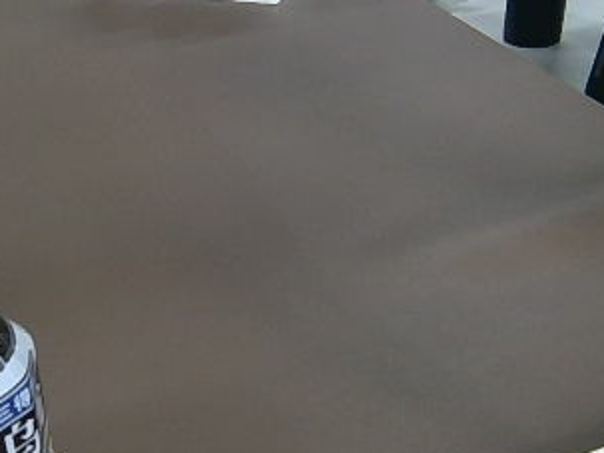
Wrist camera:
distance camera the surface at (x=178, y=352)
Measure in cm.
Estimated at 55.5 centimetres.
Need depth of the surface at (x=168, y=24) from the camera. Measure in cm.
Looks like 104.2 centimetres.
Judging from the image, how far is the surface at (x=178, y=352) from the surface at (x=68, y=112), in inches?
Just about 14.7 inches.
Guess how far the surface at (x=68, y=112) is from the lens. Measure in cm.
I'd say 84.9 centimetres.
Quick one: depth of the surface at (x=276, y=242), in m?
The surface at (x=276, y=242) sits about 0.659 metres away.
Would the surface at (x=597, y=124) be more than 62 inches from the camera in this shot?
Nope.
